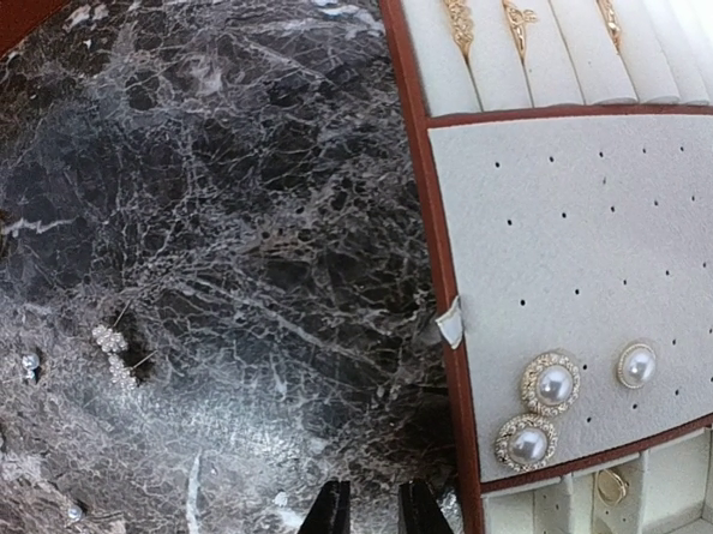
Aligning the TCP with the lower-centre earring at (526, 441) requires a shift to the right.
